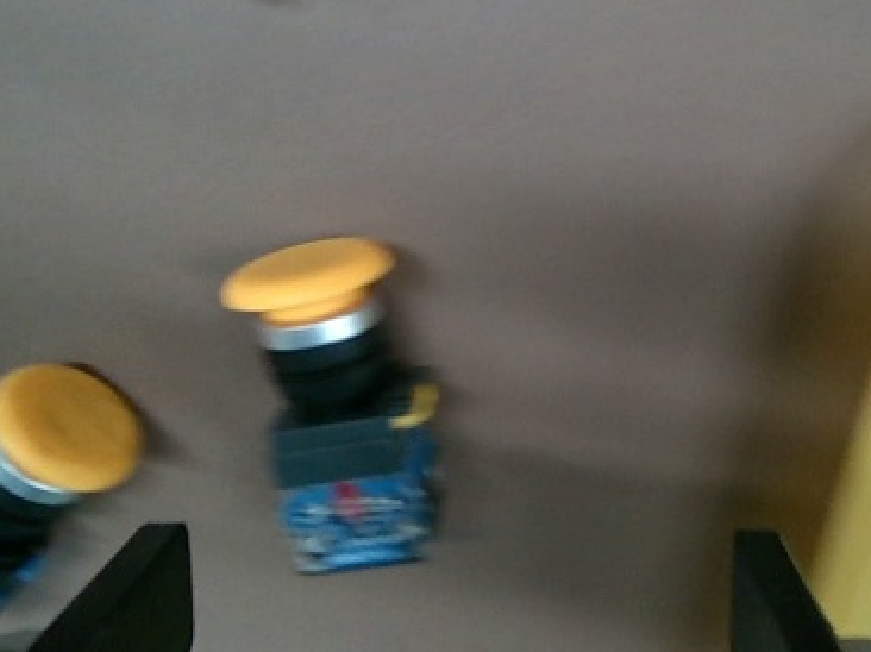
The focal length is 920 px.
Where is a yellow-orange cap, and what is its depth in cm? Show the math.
Pixel: (63, 427)
Opposite edges: (64, 367), (64, 489)
Apparent size = 489 - 367 = 122 px
Real size ≈ 3.2 cm
Depth = focal length * real size / apparent size = 920 * 3.2 / 122 = 24.1 cm
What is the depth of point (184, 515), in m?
0.256
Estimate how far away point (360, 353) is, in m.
0.220
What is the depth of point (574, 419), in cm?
24.6
